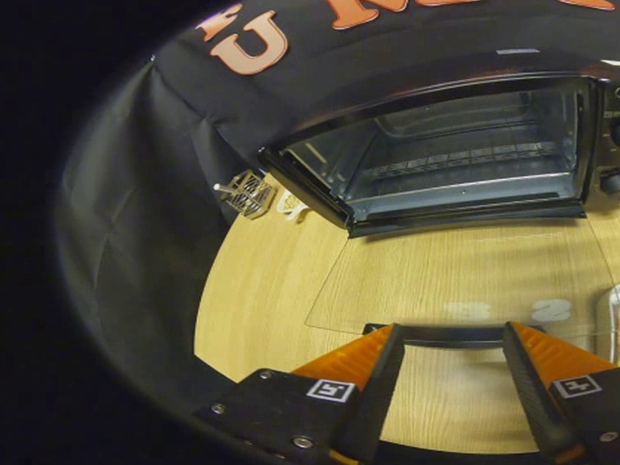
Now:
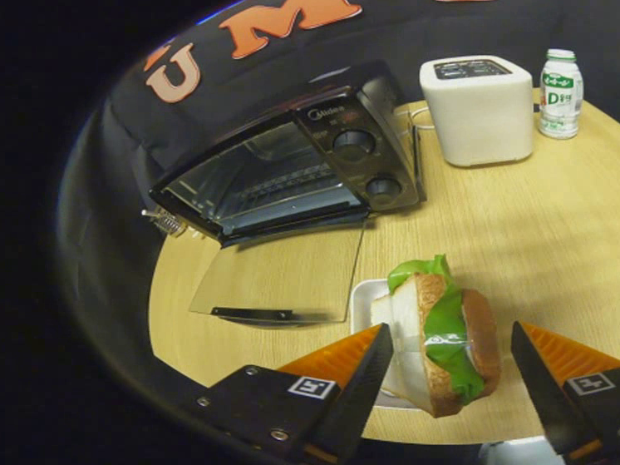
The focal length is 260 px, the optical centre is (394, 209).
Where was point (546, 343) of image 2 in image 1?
on the gripper
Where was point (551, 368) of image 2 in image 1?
on the gripper
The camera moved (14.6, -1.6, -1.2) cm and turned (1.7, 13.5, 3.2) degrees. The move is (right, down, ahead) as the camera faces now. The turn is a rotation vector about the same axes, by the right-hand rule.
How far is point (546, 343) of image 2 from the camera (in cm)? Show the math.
Match in image 1: it moves with the camera, so can't triangulate
Depth by eye ≈ 9.6 cm
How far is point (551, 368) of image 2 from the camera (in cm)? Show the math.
Match in image 1: it moves with the camera, so can't triangulate
Depth by eye ≈ 7.4 cm
